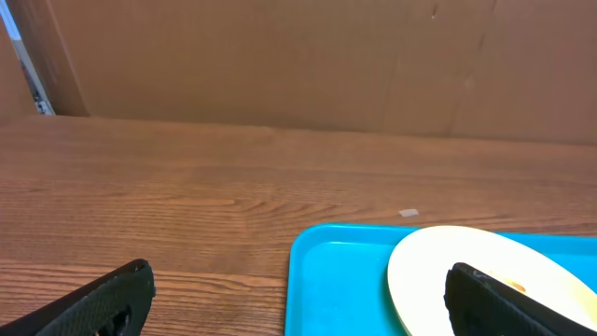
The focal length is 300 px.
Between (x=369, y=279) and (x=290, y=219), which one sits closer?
(x=369, y=279)

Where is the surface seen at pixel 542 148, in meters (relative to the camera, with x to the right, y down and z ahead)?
(0.481, -0.040, 0.595)

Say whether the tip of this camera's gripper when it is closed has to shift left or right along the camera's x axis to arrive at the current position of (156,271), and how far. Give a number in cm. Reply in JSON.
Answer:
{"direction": "left", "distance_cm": 14.1}

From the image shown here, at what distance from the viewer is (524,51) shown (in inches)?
20.99

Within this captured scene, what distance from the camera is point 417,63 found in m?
0.54

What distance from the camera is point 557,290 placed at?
28.3 centimetres

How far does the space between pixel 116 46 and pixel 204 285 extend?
1.652 ft

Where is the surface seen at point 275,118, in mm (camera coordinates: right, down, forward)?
(-50, -101, 605)

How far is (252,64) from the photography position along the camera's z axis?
1.804 feet

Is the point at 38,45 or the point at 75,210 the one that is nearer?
the point at 75,210

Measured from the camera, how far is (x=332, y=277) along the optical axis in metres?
0.30

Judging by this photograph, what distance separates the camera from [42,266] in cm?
29.2

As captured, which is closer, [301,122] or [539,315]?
[539,315]

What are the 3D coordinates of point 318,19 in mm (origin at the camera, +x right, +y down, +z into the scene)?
(30, -250, 504)

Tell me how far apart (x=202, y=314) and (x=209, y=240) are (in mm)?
90

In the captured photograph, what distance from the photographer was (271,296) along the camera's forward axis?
0.915ft

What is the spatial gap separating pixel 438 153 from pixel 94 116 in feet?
2.33

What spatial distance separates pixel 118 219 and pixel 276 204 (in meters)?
0.19

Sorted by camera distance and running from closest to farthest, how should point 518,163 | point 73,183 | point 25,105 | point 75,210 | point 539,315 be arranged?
1. point 539,315
2. point 75,210
3. point 73,183
4. point 518,163
5. point 25,105

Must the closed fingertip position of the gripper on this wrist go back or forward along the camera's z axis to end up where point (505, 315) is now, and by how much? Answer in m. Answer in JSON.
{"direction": "back", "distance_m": 0.026}

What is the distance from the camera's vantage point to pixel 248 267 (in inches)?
12.06

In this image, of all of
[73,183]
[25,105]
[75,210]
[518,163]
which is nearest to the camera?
[75,210]

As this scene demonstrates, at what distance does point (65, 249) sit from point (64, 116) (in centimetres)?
48.6

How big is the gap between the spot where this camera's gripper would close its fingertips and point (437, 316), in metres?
0.23

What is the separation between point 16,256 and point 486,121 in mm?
751

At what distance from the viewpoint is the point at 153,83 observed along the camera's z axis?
23.26 inches

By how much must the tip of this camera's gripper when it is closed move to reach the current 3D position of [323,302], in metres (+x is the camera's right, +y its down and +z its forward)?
(0.022, 0.088, 0.180)
